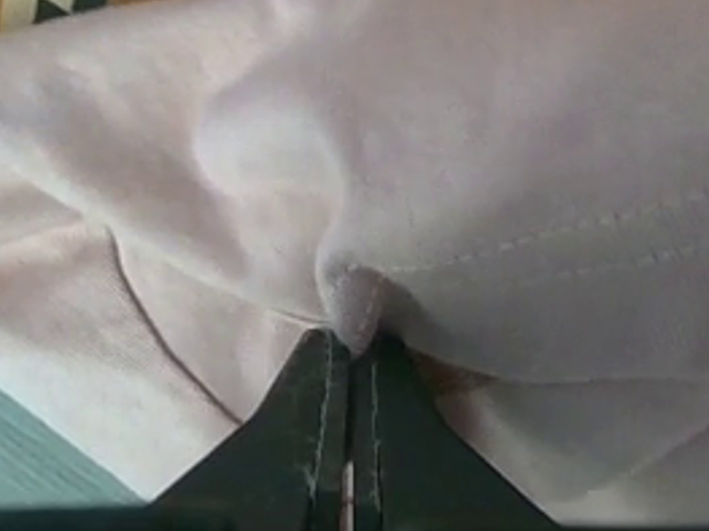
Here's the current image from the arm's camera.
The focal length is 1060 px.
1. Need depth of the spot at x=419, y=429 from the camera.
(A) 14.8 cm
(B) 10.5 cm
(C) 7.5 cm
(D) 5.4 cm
B
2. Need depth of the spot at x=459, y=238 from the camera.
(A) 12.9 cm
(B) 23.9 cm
A
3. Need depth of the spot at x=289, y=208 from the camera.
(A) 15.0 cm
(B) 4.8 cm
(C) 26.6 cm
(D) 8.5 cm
A
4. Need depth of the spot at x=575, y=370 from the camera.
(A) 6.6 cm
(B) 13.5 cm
B
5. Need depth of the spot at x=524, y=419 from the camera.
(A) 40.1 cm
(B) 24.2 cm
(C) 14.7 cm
C
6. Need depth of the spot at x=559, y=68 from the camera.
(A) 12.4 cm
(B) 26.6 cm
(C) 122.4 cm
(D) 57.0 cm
A
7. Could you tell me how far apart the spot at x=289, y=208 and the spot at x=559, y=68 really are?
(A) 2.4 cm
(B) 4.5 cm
B
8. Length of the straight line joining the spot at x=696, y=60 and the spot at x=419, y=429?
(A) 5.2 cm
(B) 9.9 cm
A
